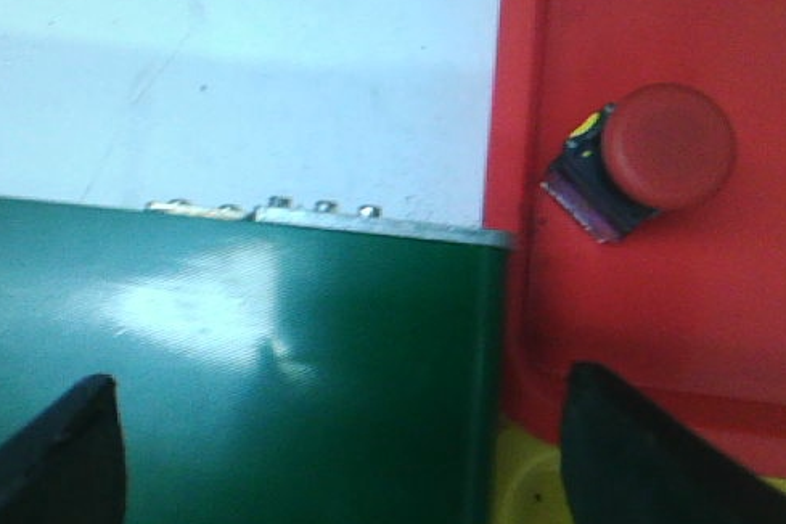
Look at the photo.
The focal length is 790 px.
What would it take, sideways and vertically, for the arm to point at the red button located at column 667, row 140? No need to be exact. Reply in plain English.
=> To center the red button located at column 667, row 140 on the tool axis, the gripper moves 4 inches right and 0 inches up.
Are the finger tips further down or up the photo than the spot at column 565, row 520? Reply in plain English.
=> In the photo, the finger tips appear further up.
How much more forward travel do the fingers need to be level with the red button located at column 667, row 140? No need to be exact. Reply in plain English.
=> The approach-axis offset between the TCP and the red button located at column 667, row 140 is 5 inches.
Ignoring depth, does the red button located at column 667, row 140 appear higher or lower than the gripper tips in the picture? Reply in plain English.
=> In the picture, the red button located at column 667, row 140 appears higher than the gripper tips.
